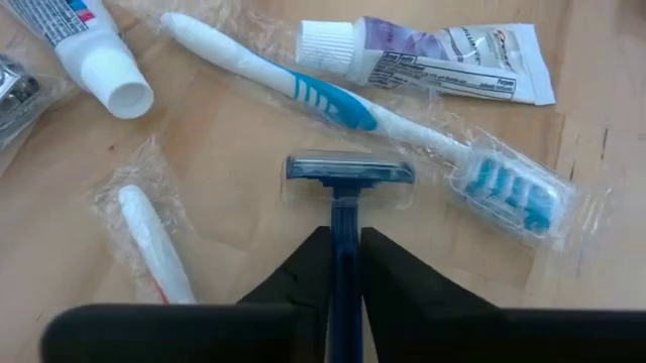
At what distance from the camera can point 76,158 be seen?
117 mm

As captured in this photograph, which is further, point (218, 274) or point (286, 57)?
point (286, 57)

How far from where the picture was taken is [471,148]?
0.379ft

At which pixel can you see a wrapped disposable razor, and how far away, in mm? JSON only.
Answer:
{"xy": [347, 187], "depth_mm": 107}

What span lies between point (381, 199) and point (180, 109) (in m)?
0.08

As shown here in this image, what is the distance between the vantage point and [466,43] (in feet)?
0.39

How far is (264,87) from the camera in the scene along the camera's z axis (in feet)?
0.41

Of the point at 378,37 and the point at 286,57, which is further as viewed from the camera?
the point at 286,57

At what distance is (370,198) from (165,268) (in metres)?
0.07

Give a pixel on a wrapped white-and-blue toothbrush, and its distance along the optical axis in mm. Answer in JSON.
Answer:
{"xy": [352, 111], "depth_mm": 115}

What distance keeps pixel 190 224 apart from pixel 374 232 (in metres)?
0.06

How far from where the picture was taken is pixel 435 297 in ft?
0.20

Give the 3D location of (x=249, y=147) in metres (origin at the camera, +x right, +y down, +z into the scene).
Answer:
(-0.026, -0.013, 0.120)

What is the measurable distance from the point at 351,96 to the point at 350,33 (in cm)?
2.0

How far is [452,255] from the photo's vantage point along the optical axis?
0.11 metres

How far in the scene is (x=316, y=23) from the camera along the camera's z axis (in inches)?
4.34

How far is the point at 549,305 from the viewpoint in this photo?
4.28 inches

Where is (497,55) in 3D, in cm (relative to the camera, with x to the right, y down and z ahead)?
(6.6, -4.7, 12.1)
